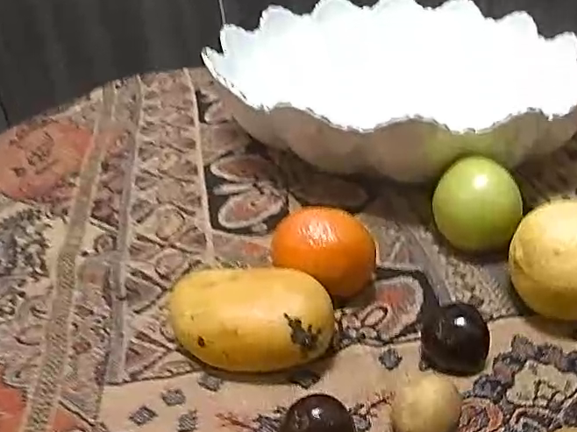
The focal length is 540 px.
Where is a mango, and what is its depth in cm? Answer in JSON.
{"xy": [264, 319], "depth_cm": 20.5}
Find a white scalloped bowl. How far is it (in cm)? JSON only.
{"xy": [395, 89], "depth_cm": 42.2}
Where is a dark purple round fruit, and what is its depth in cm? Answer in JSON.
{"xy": [454, 330], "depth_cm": 20.3}
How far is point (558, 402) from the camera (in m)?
0.188
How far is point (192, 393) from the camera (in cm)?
22.0
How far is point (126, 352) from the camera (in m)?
0.243
